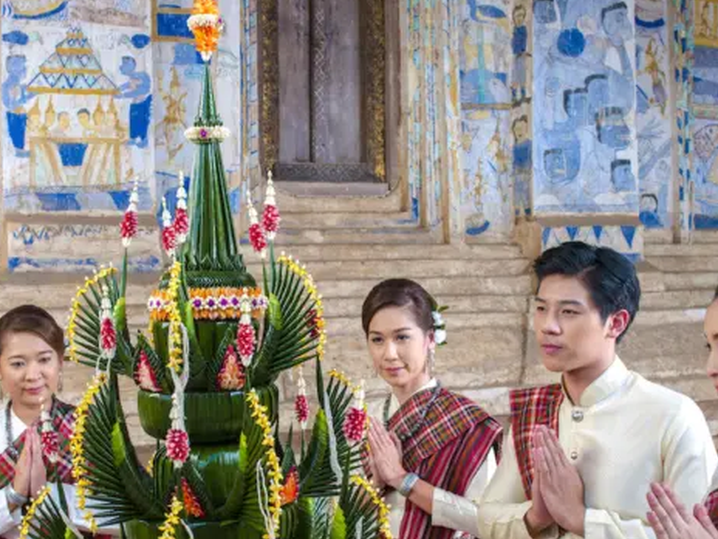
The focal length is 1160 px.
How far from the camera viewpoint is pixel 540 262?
3.24 meters

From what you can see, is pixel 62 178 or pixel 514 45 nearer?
pixel 62 178

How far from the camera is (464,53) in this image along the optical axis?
628 centimetres

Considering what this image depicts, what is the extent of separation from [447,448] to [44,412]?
1.27 meters

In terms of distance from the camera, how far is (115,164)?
518 centimetres

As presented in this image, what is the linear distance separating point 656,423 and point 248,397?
4.75 ft

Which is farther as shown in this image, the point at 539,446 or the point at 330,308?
the point at 330,308

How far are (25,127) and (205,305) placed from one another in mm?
3296

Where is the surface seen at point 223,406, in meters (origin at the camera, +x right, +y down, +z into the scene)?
(-0.24, 0.24, 2.03)

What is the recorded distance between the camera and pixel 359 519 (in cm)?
215

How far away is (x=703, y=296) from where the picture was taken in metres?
6.47

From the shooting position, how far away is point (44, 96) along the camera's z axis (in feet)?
16.6

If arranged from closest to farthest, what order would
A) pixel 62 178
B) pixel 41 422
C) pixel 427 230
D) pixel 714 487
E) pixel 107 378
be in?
pixel 107 378 < pixel 714 487 < pixel 41 422 < pixel 62 178 < pixel 427 230

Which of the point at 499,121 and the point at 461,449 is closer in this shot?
the point at 461,449

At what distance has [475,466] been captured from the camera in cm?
359

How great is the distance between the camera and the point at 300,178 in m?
6.08

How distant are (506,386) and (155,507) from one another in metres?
3.63

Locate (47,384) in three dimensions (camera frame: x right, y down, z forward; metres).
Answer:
(-1.00, 0.37, 3.64)

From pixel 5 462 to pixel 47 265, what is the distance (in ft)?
5.30

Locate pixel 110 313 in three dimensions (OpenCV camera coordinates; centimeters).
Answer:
(-44, 8, 202)

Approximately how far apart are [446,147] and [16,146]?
7.52 feet

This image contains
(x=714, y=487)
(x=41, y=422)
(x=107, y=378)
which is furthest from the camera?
(x=41, y=422)

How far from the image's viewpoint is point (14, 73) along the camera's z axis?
198 inches
